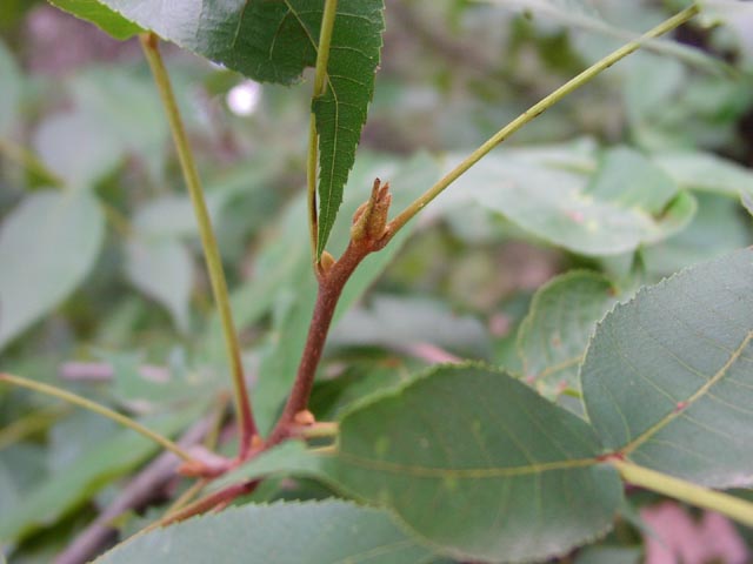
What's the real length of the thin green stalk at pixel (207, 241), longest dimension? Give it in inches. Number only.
4.1
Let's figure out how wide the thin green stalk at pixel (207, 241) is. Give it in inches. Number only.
0.1
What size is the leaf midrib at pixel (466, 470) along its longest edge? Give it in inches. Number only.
1.8
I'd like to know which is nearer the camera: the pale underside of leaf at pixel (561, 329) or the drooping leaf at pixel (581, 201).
pale underside of leaf
